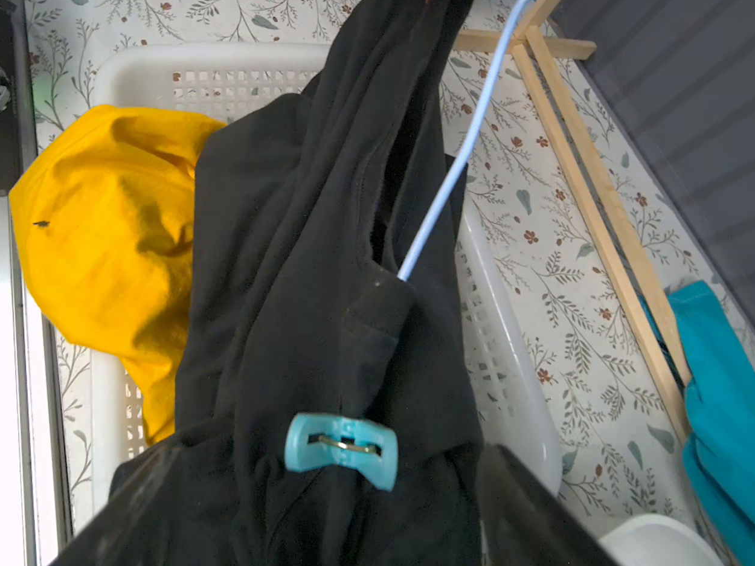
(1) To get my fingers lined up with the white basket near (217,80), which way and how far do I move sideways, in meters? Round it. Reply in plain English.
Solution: The horizontal offset in the image from the tool tip to the white basket near (217,80) is 0.10m to the left.
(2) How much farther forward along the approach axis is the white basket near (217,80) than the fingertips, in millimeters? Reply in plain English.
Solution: Along where the gripper points, the separation between its tips and the white basket near (217,80) is 288mm.
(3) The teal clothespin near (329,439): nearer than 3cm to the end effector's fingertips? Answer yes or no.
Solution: no
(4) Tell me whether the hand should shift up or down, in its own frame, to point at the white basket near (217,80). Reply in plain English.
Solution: For pointing at the white basket near (217,80), the required vertical shift in the end effector's frame is up.
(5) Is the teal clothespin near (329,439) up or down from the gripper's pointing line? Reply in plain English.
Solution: To aim directly at the teal clothespin near (329,439), the end effector must shift, in its own frame, down.
